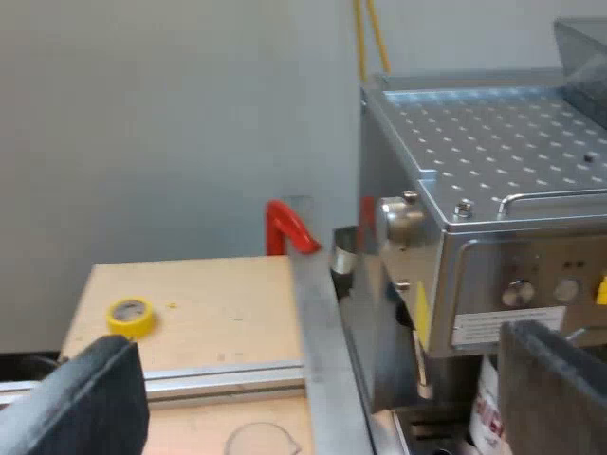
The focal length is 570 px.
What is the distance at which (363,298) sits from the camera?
1.856 feet

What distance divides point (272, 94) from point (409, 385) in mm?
656

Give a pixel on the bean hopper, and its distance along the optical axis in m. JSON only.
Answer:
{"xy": [583, 57], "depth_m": 0.435}

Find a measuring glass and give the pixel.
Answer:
(258, 438)

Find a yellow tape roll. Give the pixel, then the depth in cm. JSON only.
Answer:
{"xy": [130, 318], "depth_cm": 70.5}

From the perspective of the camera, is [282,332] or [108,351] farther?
[282,332]

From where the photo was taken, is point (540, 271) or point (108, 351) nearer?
point (108, 351)

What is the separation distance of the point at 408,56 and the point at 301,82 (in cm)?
19.5

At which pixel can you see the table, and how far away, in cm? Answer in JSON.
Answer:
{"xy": [209, 304], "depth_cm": 75.8}

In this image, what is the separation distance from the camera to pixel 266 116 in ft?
3.444

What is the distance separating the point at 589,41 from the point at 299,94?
0.664m

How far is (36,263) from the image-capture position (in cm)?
118.5

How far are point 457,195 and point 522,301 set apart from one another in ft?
0.244

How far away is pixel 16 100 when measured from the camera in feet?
3.269

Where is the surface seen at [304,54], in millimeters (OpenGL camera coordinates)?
(-11, 325, -999)

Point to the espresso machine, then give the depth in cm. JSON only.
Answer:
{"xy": [492, 180], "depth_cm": 35.6}

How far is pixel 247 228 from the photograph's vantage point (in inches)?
46.02

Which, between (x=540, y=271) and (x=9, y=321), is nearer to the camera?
(x=540, y=271)

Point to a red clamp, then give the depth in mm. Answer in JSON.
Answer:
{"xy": [286, 227], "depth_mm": 808}

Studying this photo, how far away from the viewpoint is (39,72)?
0.972m

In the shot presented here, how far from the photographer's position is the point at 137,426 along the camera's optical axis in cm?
11.6

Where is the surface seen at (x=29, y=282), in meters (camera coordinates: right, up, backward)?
(-0.586, -0.086, -1.208)

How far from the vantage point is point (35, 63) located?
0.963 m
